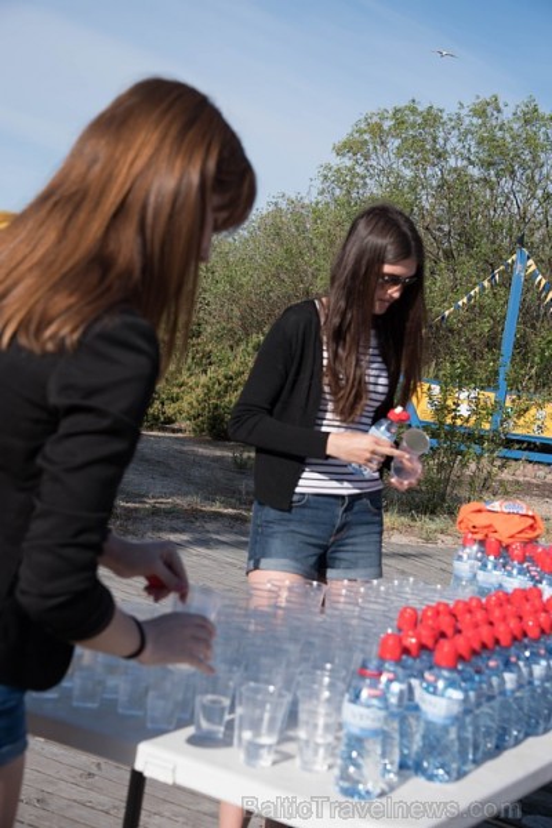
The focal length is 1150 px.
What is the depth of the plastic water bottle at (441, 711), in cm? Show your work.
Opposite edges: (443, 640), (440, 783)
Actual size: about 27.9 cm
Apparent size = sqrt((443 - 440)^2 + (783 - 640)^2) = 143 px
Distance from the camera = focal length * actual size / apparent size = 1150 * 27.9 / 143 = 224.4 cm
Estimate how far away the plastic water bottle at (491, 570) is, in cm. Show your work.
Opposite edges: (494, 539), (484, 594)
Actual size: about 18.8 cm
Apparent size = sqrt((494 - 484)^2 + (594 - 539)^2) = 56 px
Distance from the camera = focal length * actual size / apparent size = 1150 * 18.8 / 56 = 386.1 cm
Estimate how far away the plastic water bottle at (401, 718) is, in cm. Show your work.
Opposite edges: (390, 630), (397, 780)
Actual size: about 29.6 cm
Apparent size = sqrt((397 - 390)^2 + (780 - 630)^2) = 150 px
Distance from the camera = focal length * actual size / apparent size = 1150 * 29.6 / 150 = 226.9 cm
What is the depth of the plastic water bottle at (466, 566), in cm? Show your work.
Opposite edges: (470, 536), (460, 591)
Actual size: about 19.0 cm
Apparent size = sqrt((470 - 460)^2 + (591 - 536)^2) = 56 px
Distance from the camera = focal length * actual size / apparent size = 1150 * 19.0 / 56 = 390.2 cm
